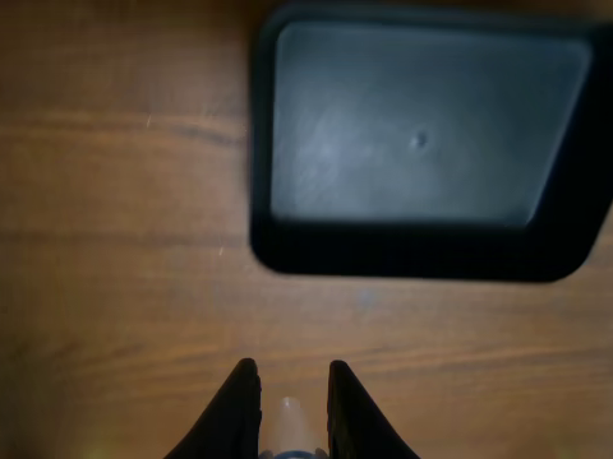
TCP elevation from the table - 15.9 centimeters
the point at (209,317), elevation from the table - 0.0 centimeters
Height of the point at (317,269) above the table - 2.9 centimeters
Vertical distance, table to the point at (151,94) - 0.0 centimeters
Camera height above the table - 22.7 centimeters
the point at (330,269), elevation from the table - 2.7 centimeters
